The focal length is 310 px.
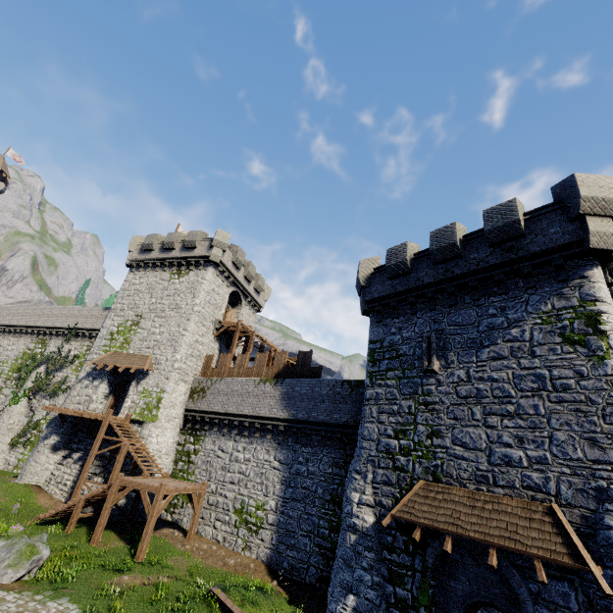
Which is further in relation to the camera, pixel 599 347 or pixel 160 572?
pixel 160 572

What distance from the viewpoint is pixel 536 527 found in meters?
9.07

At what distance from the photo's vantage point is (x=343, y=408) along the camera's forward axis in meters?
18.2

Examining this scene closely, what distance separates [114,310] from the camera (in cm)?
2940

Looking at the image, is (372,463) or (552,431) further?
(372,463)

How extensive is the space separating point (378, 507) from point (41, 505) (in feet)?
71.9

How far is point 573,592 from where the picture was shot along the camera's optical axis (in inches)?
331

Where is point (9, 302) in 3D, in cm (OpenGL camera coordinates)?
(-6784, 87, -7192)

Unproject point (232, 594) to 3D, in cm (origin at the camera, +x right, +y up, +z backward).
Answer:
(-305, -1193, -1309)

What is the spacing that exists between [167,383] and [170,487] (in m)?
8.86

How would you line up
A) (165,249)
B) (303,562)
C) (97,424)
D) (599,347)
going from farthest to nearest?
1. (165,249)
2. (97,424)
3. (303,562)
4. (599,347)

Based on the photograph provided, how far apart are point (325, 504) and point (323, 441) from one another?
3080 mm

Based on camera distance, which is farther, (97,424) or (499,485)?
(97,424)

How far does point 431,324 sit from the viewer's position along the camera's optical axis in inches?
582

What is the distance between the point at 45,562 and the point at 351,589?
12.6 metres

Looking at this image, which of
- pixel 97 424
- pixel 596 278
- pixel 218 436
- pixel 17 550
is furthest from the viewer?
pixel 97 424

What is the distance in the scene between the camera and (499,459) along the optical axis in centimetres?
1075

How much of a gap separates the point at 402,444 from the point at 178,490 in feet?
41.1

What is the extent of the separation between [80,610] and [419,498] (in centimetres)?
1232

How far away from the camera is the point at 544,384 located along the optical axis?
10672 mm

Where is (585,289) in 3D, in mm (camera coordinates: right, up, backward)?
(9739, 579, -10930)

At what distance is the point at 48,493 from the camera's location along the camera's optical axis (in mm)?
22084

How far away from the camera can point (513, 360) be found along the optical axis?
38.3 feet
